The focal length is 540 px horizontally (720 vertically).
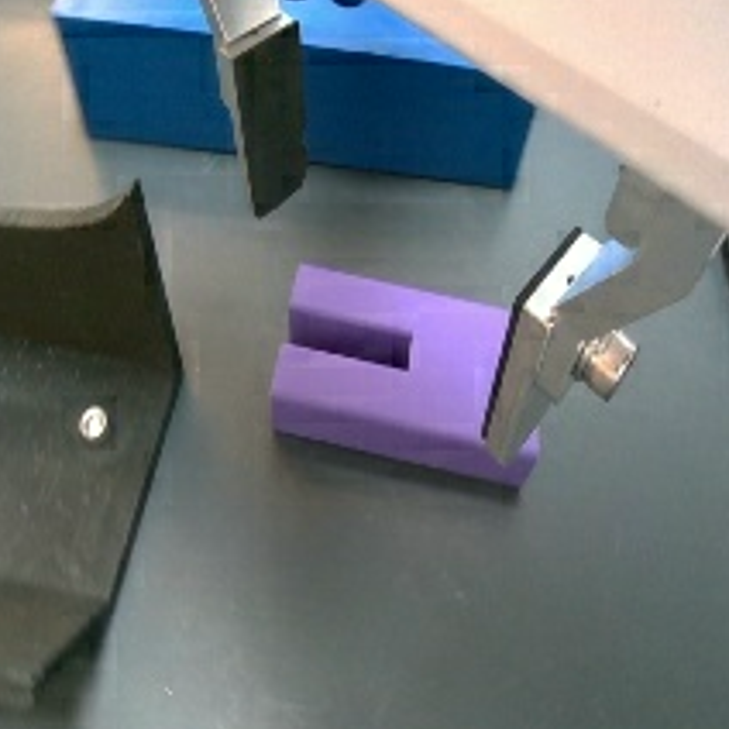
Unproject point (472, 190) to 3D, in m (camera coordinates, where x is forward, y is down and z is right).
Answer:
(0.289, -0.069, 0.057)

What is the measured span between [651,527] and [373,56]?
192mm

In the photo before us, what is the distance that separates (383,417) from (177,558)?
8.3 cm

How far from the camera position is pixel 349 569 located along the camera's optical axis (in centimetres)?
19.0

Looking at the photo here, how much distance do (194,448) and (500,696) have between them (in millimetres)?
129

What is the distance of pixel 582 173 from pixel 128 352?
0.809ft

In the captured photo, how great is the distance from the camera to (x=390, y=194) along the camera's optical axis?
28.2 cm

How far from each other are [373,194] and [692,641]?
0.663 feet

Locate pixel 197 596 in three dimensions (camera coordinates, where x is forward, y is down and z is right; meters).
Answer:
(0.181, 0.060, -0.057)

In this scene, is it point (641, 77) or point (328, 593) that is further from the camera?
point (328, 593)

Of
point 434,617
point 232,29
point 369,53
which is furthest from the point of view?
point 369,53

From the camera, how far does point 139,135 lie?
28.0cm

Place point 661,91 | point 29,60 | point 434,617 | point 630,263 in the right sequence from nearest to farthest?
point 661,91, point 630,263, point 434,617, point 29,60

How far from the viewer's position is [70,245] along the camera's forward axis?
17.5 cm

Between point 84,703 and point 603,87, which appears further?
point 84,703

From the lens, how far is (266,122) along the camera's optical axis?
6.16 inches

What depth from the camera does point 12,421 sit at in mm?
197

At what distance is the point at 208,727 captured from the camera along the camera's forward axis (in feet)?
0.534

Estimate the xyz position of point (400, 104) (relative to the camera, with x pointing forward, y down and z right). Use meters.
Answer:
(0.264, -0.094, 0.017)

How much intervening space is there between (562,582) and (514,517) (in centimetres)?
2.4

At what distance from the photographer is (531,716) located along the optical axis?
0.173 metres

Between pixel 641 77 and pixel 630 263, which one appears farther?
pixel 630 263

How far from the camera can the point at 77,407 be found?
0.202 m
